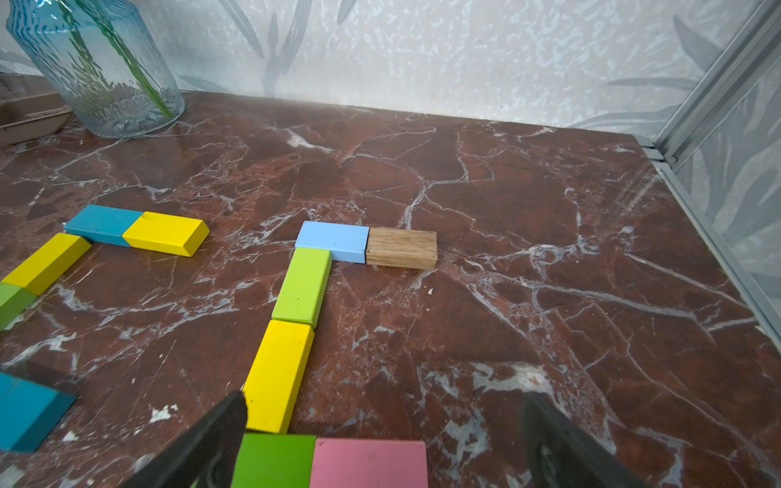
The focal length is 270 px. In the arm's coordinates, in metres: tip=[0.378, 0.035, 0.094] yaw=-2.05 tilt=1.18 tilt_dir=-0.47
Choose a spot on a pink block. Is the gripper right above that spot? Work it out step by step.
Pink block: pixel (351, 463)
Going straight down, the gripper lands at: (384, 439)
Offset right in the picture ≈ -0.017 m
Offset up in the picture ≈ -0.010 m
Picture right, in the arm's axes = (cos(yaw), sin(yaw)) = (cos(-2.05), sin(-2.05)) = (-0.461, -0.887)
Picture up, in the arm's axes = (-sin(yaw), cos(yaw)) = (0.887, -0.461)
Move = offset right * picture right + offset up * picture up = -0.017 * (-0.461, -0.887) + (-0.010) * (0.887, -0.461) = (-0.001, 0.020) m
New position = tip + move = (0.378, 0.035) + (-0.001, 0.020) = (0.377, 0.055) m
Distance to move = sqrt((-0.001)^2 + 0.020^2) = 0.02002 m
Lined up (within 0.02 m)? 0.02002 >= 0.02, so no
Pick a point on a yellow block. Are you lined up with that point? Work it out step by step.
Yellow block: pixel (272, 383)
Going straight down, the gripper lands at: (384, 439)
Offset right in the picture ≈ -0.068 m
Offset up in the picture ≈ 0.025 m
Picture right, in the arm's axes = (cos(yaw), sin(yaw)) = (cos(-2.05), sin(-2.05)) = (-0.461, -0.887)
Picture up, in the arm's axes = (-sin(yaw), cos(yaw)) = (0.887, -0.461)
Move = offset right * picture right + offset up * picture up = -0.068 * (-0.461, -0.887) + 0.025 * (0.887, -0.461) = (0.054, 0.049) m
New position = tip + move = (0.378, 0.035) + (0.054, 0.049) = (0.432, 0.084) m
Distance to move = sqrt(0.054^2 + 0.049^2) = 0.073 m
Lined up (within 0.02 m)? 0.073 >= 0.02, so no
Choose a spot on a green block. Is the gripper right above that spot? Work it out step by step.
Green block: pixel (299, 302)
Going straight down, the gripper lands at: (384, 439)
Offset right in the picture ≈ -0.062 m
Offset up in the picture ≈ 0.077 m
Picture right, in the arm's axes = (cos(yaw), sin(yaw)) = (cos(-2.05), sin(-2.05)) = (-0.461, -0.887)
Picture up, in the arm's axes = (-sin(yaw), cos(yaw)) = (0.887, -0.461)
Move = offset right * picture right + offset up * picture up = -0.062 * (-0.461, -0.887) + 0.077 * (0.887, -0.461) = (0.097, 0.019) m
New position = tip + move = (0.378, 0.035) + (0.097, 0.019) = (0.475, 0.054) m
Distance to move = sqrt(0.097^2 + 0.019^2) = 0.099 m
Lined up (within 0.02 m)? 0.099 >= 0.02, so no
